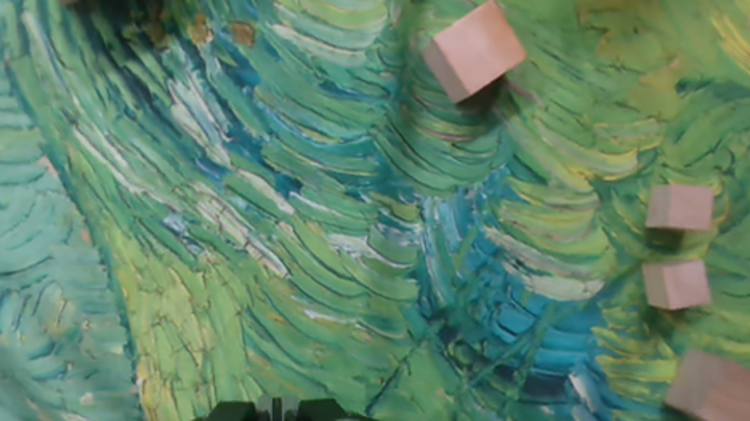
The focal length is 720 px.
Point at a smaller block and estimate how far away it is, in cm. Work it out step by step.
Location: (678, 202)
Edges: (678, 230), (681, 186)
Apparent size = sqrt((681 - 678)**2 + (230 - 186)**2) = 44 px
Actual size ~ 2.0 cm
Depth = focal length * actual size / apparent size = 720 * 2.0 / 44 = 32.7 cm
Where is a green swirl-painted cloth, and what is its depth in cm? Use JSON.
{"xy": [151, 204], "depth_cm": 34.5}
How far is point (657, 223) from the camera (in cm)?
33.7
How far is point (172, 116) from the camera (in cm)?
34.5
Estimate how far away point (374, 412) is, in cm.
34.2
